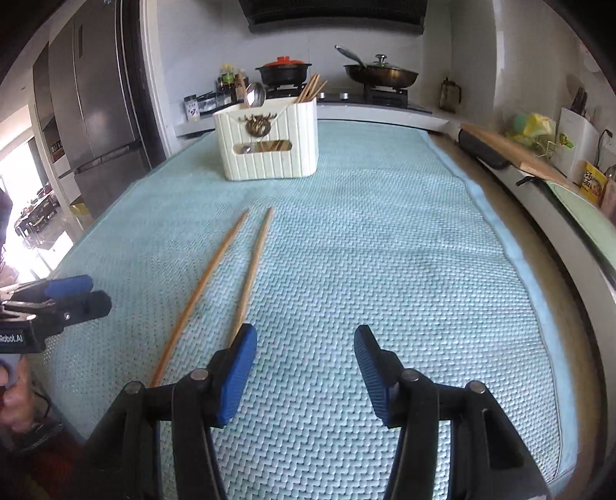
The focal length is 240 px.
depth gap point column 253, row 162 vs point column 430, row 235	0.098 m
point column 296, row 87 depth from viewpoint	0.829 m
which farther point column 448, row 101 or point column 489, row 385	Point column 448, row 101
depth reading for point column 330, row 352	0.166 m
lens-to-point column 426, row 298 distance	0.192 m
